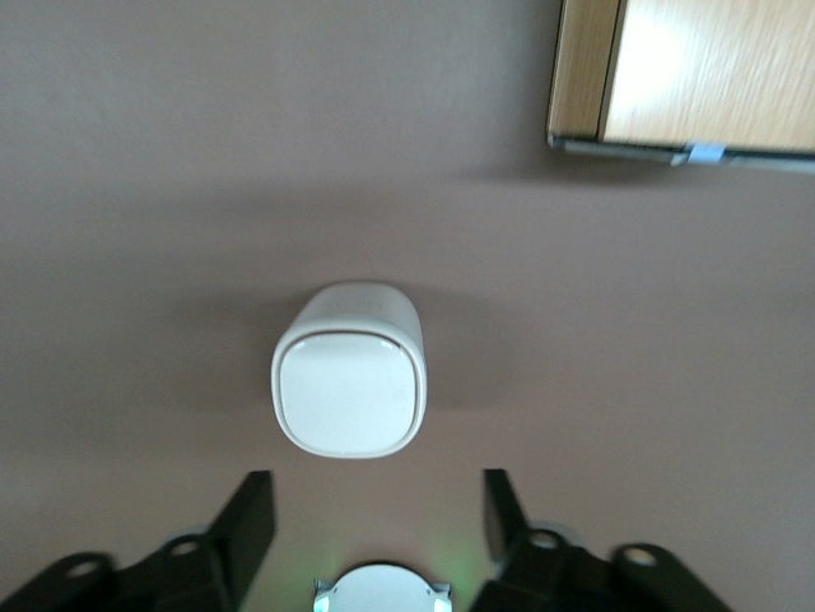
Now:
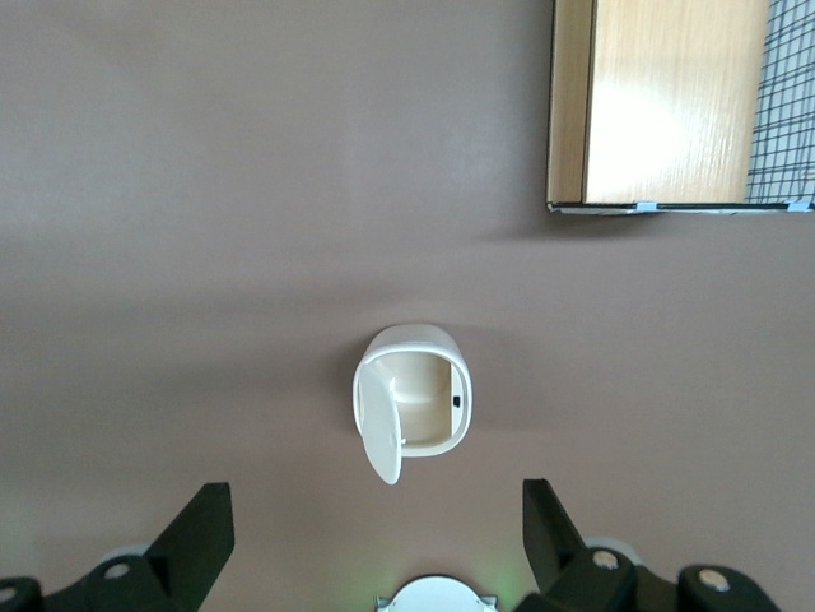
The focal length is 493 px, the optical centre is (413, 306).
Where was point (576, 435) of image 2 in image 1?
[554, 422]
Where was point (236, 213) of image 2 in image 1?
[127, 122]
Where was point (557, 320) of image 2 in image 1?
[544, 287]
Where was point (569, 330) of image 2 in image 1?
[559, 300]
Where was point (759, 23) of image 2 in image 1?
out of view
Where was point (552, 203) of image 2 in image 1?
[553, 133]
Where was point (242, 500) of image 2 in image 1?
[157, 476]
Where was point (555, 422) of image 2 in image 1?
[531, 407]
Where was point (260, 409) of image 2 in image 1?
[173, 375]
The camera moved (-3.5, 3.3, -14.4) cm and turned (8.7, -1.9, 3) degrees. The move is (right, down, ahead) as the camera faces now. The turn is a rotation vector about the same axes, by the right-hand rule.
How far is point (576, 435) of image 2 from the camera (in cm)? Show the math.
Match in image 1: (554, 422)
Lens distortion: small
Without the rotation = (554, 422) rotated by (-8.7, 1.9, -3) degrees = (588, 498)
Shift in y = 498 - 435 = 63 px
Pixels from centre = 498 - 306 = 192 px
Depth = (focal length * move down - pixels from centre * move ahead) / shift = (493 * 3.3 - 192 * (-14.4)) / 63 = (1626.9 - (-2764.8)) / 63 = 4391.7 / 63 = 69.7 cm
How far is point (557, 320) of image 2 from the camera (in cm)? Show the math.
Match in image 1: (544, 287)
Lens distortion: small
Without the rotation = (544, 287) rotated by (-8.7, 1.9, -3) degrees = (563, 355)
Shift in y = 355 - 320 = 35 px
Pixels from centre = 355 - 306 = 49 px
Depth = (focal length * move down - pixels from centre * move ahead) / shift = (493 * 3.3 - 49 * (-14.4)) / 35 = (1626.9 - (-705.6)) / 35 = 2332.5 / 35 = 66.6 cm
